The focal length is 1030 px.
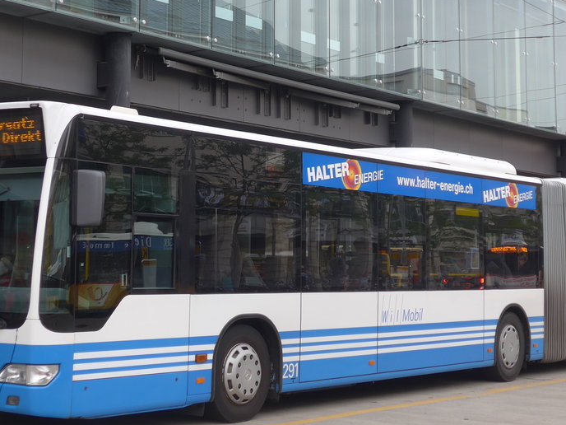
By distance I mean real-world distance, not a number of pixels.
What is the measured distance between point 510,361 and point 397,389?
219 cm

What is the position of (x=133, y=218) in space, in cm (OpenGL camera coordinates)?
(-138, -6, -955)

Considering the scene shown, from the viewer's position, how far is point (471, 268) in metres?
14.8

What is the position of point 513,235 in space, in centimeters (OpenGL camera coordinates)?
(355, -34, -1598)

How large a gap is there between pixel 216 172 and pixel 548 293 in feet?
26.8

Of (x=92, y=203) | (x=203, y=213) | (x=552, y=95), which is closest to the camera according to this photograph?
(x=92, y=203)

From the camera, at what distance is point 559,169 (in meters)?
31.2

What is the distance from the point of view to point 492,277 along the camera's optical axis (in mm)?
15324

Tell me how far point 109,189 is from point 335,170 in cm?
368

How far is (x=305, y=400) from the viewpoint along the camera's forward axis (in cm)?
1311

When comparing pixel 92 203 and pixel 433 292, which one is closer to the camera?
pixel 92 203

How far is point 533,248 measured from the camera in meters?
16.5

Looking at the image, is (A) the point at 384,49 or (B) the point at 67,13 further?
(A) the point at 384,49

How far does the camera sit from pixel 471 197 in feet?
49.3

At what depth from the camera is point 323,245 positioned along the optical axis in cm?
1198

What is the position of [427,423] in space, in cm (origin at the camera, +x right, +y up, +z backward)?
(154, -224, -1116)

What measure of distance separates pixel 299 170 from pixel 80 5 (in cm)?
593

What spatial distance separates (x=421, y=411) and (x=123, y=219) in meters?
4.72

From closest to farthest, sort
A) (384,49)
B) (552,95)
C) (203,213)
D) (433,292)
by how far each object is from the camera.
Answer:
(203,213)
(433,292)
(384,49)
(552,95)

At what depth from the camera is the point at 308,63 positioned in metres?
20.6

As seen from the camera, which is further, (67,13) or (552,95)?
(552,95)

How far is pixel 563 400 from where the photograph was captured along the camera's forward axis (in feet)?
44.0

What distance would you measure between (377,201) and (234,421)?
3604 millimetres
